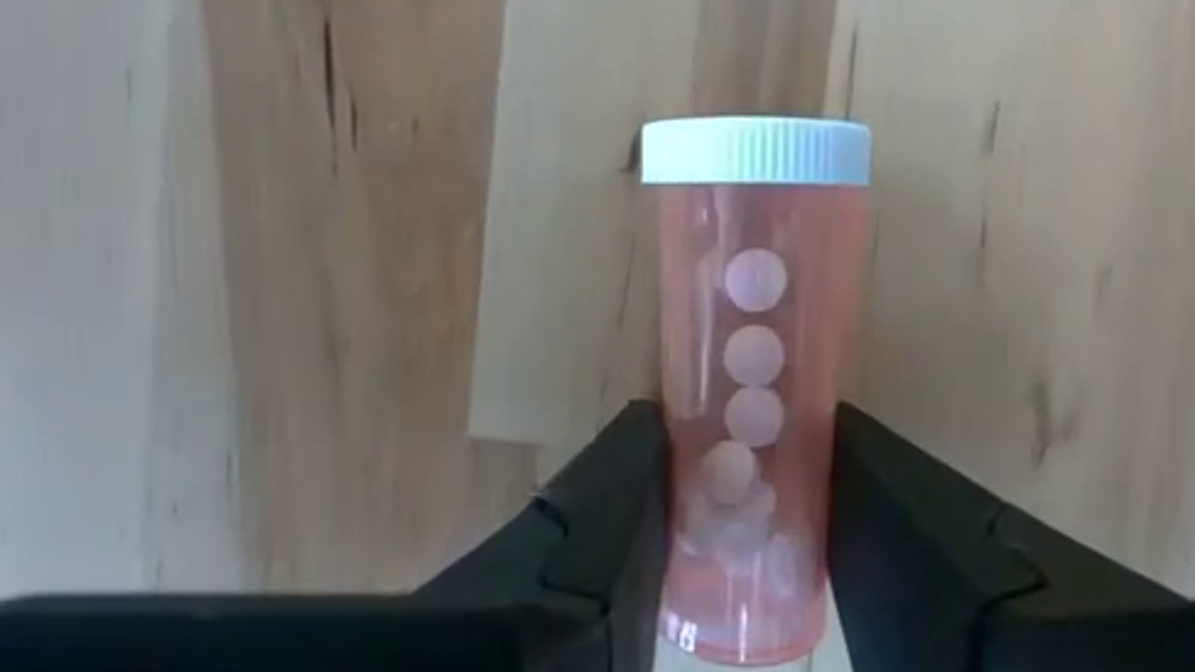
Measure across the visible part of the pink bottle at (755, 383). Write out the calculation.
Real size ~ 6.4 cm
Edge pixels: (755, 118), (755, 663)
Size in pixels = 663 - 118 = 545 px
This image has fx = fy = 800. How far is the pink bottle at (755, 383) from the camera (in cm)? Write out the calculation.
Distance = focal length * real size / size in pixels = 800 * 6.4 / 545 = 9.4 cm
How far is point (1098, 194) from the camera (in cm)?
11.2
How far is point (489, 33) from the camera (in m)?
0.107
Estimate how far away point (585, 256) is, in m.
0.110
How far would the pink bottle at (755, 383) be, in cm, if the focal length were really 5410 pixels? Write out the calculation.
Distance = focal length * real size / size in pixels = 5410 * 6.4 / 545 = 63.5 cm
